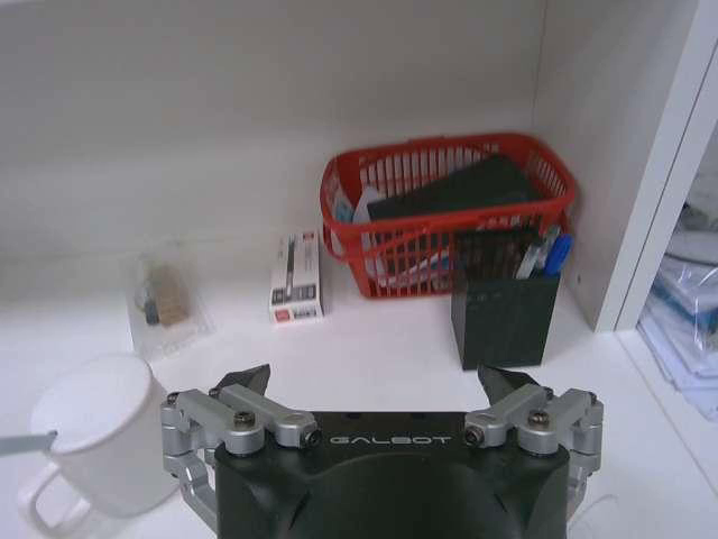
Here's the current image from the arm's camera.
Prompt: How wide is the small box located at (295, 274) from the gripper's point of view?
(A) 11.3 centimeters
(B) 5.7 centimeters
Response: (B) 5.7 centimeters

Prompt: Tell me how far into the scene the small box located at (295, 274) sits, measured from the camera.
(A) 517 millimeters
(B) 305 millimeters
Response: (A) 517 millimeters

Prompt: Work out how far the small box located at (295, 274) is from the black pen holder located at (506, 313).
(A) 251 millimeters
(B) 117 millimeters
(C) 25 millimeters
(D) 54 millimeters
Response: (A) 251 millimeters

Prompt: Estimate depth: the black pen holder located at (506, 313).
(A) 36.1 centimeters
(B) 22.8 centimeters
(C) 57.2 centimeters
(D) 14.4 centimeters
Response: (A) 36.1 centimeters

